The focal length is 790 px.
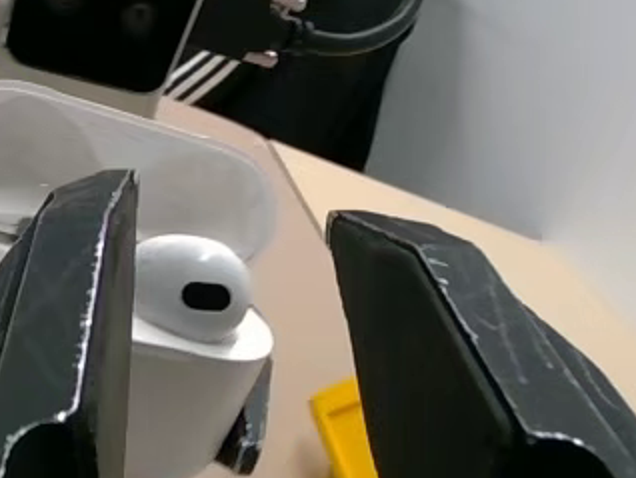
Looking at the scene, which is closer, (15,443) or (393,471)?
(15,443)

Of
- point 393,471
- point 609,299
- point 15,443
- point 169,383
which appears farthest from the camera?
point 609,299

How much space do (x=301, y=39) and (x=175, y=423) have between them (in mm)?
116

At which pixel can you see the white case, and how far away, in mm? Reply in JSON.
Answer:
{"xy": [193, 405], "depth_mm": 120}

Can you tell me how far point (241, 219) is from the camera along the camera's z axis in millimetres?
135

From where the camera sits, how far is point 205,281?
11.7cm

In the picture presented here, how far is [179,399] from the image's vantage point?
118mm

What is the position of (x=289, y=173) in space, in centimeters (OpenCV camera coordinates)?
(-2.7, -6.0, 71.2)

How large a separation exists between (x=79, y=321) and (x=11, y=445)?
1.2 cm

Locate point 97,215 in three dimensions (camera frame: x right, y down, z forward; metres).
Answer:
(-0.022, -0.002, 0.076)

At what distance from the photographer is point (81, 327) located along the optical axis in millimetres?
63

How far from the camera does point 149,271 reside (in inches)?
4.64

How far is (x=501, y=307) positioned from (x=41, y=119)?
82 millimetres

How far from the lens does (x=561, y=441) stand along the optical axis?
0.211 feet

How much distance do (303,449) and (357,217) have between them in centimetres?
32.2

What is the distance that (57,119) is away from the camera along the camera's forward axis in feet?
0.407

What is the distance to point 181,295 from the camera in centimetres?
11.7

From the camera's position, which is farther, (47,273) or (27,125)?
(27,125)
